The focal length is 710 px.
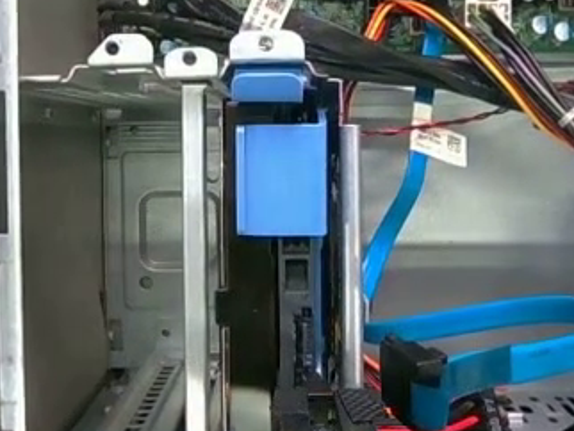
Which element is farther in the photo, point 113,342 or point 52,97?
point 113,342

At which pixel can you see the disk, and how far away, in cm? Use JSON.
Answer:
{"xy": [282, 180], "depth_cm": 16.6}

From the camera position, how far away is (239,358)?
176 millimetres

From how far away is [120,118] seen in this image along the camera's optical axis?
1.028 feet

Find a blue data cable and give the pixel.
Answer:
[498,346]

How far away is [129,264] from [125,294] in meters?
0.014

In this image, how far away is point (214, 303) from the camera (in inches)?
6.90

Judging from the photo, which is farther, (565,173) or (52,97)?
(565,173)

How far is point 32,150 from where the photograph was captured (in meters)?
0.218

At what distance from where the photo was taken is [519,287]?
1.075 ft

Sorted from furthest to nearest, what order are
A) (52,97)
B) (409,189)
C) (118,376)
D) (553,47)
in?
(118,376) → (553,47) → (409,189) → (52,97)

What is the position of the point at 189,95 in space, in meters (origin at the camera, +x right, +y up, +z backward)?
(-0.023, 0.029, -0.167)

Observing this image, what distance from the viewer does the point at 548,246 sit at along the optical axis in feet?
1.070

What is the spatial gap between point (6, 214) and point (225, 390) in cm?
6.7

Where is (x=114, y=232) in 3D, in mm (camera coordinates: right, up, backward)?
(-78, -7, -321)

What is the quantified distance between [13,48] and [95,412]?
6.33 inches

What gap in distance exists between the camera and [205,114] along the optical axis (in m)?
0.169

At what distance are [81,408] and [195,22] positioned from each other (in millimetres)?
148

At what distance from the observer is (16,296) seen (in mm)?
160
